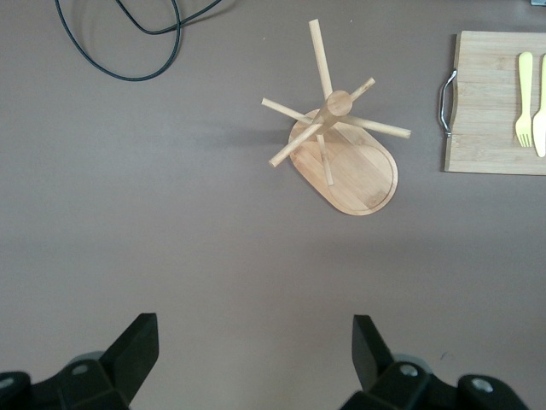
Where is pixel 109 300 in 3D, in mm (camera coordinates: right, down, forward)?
(-325, 179, 642)

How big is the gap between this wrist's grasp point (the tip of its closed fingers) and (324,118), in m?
0.24

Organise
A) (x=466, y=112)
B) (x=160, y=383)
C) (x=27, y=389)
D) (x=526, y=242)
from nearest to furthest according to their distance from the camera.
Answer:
1. (x=27, y=389)
2. (x=466, y=112)
3. (x=526, y=242)
4. (x=160, y=383)

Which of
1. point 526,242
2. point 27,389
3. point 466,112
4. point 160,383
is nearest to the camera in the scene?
point 27,389

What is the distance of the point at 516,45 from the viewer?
560mm

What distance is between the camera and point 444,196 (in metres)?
0.61

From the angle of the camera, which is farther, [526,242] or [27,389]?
[526,242]

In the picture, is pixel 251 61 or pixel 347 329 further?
pixel 347 329

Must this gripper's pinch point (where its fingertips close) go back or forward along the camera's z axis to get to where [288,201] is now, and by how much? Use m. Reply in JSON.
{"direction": "forward", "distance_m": 0.450}

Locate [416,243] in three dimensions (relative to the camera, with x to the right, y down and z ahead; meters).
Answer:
(0.265, 0.066, 0.619)

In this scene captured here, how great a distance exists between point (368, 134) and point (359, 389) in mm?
498

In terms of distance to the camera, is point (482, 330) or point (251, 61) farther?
point (482, 330)

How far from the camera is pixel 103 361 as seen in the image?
0.380ft

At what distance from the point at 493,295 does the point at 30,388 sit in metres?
0.73

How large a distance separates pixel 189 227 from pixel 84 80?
0.33 m

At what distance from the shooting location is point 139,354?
0.13 m

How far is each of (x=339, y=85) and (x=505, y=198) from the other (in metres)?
0.37

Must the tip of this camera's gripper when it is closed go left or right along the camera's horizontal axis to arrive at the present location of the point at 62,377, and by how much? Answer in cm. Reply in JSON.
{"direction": "left", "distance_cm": 5.7}

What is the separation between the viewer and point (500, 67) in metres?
0.56

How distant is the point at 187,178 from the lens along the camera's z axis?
24.09 inches

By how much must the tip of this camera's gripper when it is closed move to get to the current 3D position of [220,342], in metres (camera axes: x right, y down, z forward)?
(-0.098, 0.200, 0.484)

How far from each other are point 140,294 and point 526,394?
2.575 feet

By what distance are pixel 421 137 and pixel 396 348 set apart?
406 millimetres

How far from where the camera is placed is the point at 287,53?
0.58m

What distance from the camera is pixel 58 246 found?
2.071 ft

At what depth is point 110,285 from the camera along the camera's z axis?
639 mm

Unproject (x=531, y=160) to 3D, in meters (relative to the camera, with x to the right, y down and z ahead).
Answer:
(0.455, -0.086, 0.582)
